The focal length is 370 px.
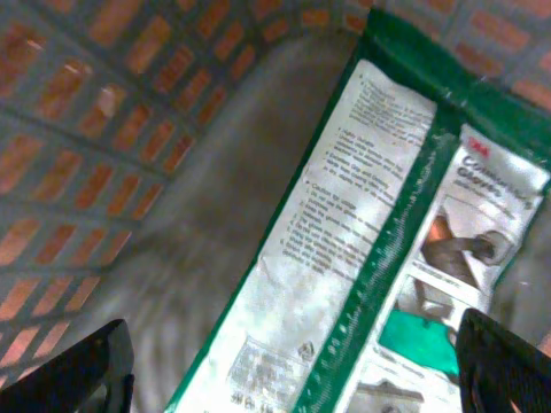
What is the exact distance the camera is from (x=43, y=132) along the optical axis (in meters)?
0.15

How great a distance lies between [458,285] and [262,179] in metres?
0.13

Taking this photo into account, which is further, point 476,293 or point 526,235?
point 526,235

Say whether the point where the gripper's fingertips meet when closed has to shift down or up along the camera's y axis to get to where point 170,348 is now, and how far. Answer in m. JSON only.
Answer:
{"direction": "down", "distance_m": 0.061}

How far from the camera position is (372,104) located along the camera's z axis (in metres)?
0.20

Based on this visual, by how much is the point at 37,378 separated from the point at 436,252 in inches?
6.78

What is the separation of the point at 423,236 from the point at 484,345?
0.393 feet

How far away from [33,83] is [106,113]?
0.116ft

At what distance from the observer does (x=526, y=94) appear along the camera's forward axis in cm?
18.1

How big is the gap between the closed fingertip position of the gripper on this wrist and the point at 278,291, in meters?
0.08

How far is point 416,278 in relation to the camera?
0.18 metres

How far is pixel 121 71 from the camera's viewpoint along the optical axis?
0.535ft

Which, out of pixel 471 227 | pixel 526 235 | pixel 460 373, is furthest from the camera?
pixel 526 235

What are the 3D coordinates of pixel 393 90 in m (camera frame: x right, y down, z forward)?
(0.064, -0.063, 0.200)

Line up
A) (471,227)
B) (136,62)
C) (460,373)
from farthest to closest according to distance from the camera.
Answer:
(471,227)
(136,62)
(460,373)

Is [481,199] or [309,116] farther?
[309,116]

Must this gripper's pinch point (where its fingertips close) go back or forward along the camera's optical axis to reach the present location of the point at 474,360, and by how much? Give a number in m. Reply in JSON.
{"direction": "back", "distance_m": 0.022}

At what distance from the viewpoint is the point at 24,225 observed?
16.9 centimetres

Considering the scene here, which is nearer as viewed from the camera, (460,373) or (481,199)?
(460,373)

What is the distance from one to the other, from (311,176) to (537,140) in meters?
0.13

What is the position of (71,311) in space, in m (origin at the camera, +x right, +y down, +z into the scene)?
(-0.128, 0.066, 0.236)

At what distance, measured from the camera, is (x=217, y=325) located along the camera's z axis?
6.96 inches

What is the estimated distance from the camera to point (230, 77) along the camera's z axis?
0.23 meters

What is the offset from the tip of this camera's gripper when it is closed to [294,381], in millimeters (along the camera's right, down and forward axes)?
(7, 48, 79)

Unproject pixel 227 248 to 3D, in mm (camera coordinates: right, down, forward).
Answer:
(-31, 28, 248)

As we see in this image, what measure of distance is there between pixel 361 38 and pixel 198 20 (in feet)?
0.30

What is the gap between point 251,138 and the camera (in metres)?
0.25
